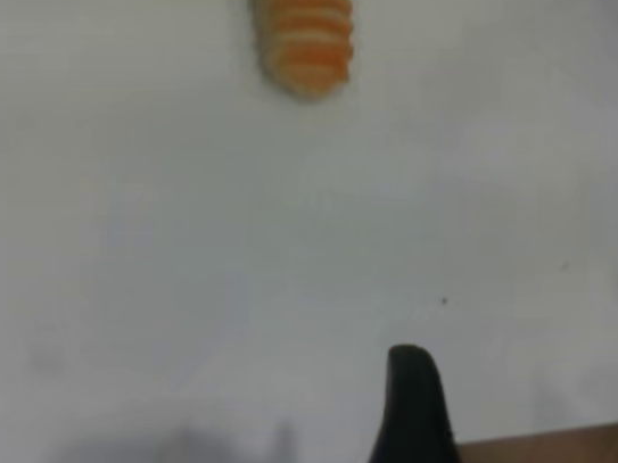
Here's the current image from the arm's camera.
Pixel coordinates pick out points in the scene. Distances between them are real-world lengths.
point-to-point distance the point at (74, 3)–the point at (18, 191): 13 centimeters.
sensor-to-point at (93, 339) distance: 41 centimeters.
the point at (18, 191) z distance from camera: 43 centimeters.
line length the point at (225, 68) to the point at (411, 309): 20 centimeters.
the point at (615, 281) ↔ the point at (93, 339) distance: 34 centimeters.
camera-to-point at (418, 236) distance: 46 centimeters.
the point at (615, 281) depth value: 47 centimeters.
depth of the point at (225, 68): 47 centimeters.
